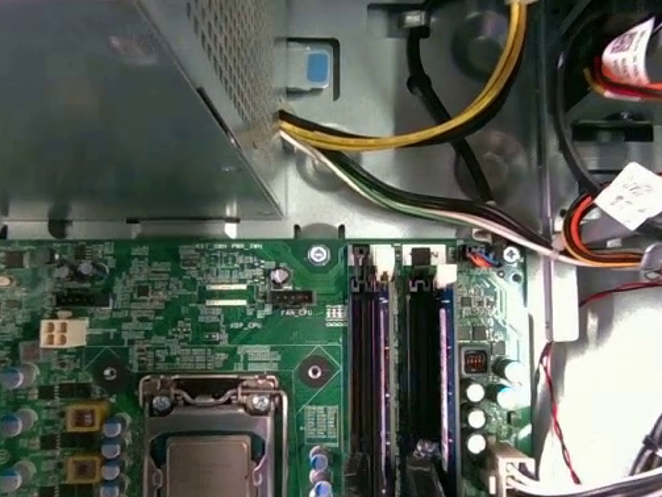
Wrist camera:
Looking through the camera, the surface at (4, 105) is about 9 centimeters away.
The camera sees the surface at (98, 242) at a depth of 20 centimeters.
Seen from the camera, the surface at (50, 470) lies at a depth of 19 centimeters.
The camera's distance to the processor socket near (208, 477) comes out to 18 centimeters.
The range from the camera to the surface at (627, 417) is 20 centimeters.
